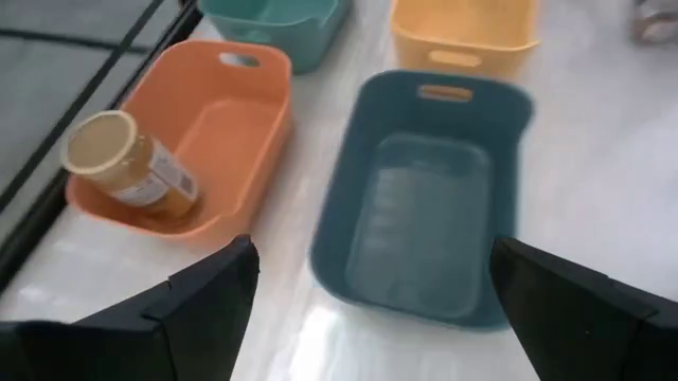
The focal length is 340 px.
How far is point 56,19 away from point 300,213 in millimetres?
2542

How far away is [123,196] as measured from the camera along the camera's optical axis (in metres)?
0.271

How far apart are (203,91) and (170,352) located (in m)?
0.387

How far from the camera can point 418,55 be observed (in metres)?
0.337

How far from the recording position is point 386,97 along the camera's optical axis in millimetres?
318

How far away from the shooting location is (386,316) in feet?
0.935

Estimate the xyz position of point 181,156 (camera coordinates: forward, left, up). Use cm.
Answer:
(38.1, 17.9, 4.2)

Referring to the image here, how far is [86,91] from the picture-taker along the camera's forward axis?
65.28 inches

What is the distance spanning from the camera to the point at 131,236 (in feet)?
1.138

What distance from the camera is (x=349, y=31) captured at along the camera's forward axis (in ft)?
1.493

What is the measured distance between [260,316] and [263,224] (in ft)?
0.284

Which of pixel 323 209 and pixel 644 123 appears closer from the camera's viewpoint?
pixel 323 209

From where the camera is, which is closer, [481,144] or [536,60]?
[481,144]

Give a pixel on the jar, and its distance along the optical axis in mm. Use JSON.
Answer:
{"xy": [125, 163], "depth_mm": 250}

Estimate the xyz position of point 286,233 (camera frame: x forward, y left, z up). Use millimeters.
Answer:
(330, 53, -38)

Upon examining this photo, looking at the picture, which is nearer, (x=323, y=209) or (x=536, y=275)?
(x=536, y=275)

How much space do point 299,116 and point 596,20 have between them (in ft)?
1.250

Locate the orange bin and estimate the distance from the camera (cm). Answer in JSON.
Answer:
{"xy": [246, 122], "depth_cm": 39.4}

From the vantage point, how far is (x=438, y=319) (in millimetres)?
273
